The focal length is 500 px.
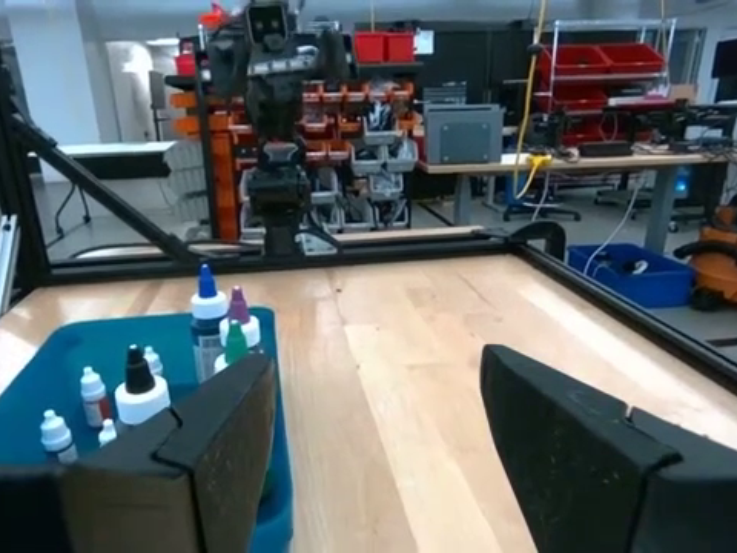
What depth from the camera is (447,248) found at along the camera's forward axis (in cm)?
80.0

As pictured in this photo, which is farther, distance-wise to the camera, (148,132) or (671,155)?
(148,132)

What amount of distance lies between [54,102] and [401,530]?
4705 millimetres

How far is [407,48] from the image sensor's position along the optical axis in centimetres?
208.1

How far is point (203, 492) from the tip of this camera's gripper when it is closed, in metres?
0.055

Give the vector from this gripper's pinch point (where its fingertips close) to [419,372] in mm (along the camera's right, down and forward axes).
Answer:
(45, 70, 359)

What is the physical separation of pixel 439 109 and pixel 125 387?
1.977 metres

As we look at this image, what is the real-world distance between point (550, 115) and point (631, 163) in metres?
0.490

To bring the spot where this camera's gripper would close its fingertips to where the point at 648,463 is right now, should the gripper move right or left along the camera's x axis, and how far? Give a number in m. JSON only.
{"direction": "right", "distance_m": 0.031}

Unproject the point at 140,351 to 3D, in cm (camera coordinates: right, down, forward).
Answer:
(-12.3, 4.0, 25.8)

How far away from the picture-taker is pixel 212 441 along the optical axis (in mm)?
63

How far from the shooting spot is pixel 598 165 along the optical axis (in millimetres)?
2344

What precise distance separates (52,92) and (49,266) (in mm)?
4089

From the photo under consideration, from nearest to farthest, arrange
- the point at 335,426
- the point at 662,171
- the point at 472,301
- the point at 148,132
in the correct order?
the point at 335,426 → the point at 472,301 → the point at 662,171 → the point at 148,132

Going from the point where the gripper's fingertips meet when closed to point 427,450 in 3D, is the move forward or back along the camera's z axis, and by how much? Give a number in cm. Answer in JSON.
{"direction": "forward", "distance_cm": 25.3}

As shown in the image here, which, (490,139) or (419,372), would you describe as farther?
(490,139)

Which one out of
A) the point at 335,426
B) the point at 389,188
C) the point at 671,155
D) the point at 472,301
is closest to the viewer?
the point at 335,426

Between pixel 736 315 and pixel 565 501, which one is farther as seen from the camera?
pixel 736 315

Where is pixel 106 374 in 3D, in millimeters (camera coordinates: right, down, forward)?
(-233, 87, 424)

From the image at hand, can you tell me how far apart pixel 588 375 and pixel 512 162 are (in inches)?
75.76

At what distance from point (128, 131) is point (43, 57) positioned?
817mm

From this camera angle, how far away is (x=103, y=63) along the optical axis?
4035 mm

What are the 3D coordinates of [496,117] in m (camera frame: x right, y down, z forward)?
(0.527, -0.659, 2.107)

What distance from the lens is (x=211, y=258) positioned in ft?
2.415

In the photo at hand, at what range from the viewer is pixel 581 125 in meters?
3.424

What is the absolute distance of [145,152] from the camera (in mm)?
3362

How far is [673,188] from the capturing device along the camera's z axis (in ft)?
9.204
